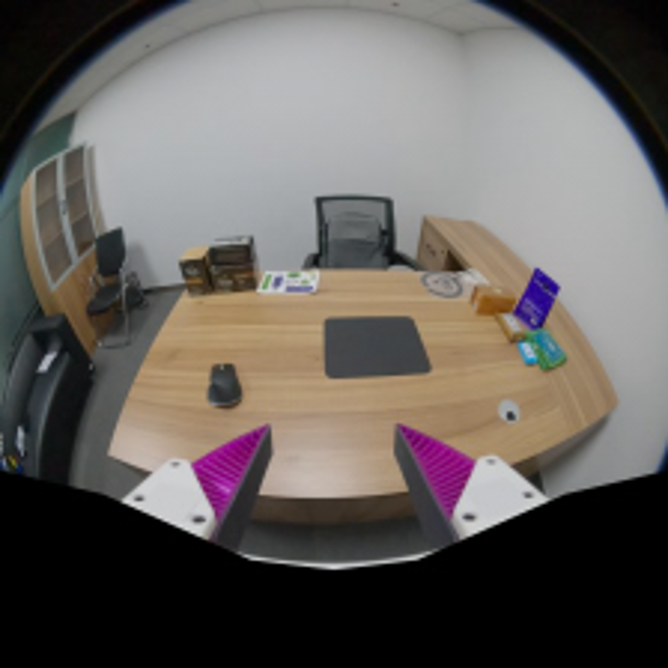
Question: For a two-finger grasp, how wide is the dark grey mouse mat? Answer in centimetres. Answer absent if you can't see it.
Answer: 24.6 centimeters

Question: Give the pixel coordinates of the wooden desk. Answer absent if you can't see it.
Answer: 299,404

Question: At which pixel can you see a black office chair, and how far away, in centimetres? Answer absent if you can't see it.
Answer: 356,228, 121.3 centimeters

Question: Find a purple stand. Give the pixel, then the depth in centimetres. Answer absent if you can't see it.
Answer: 538,296, 67.2 centimeters

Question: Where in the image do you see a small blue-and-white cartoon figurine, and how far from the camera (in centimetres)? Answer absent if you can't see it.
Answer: absent

